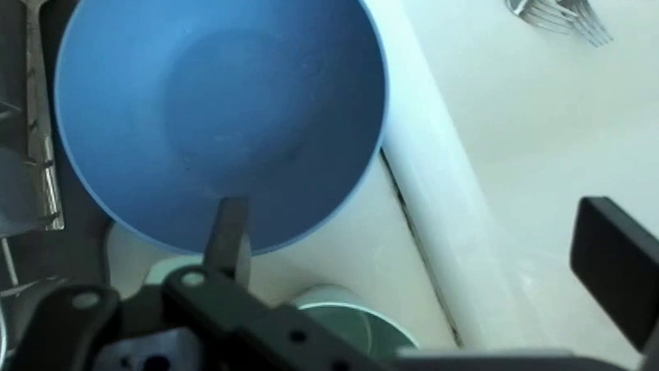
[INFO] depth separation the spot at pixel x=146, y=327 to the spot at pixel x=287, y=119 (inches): 10
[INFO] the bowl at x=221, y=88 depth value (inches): 14
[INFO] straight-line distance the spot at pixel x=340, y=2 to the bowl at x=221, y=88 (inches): 4
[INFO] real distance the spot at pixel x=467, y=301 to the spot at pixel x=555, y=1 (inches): 13
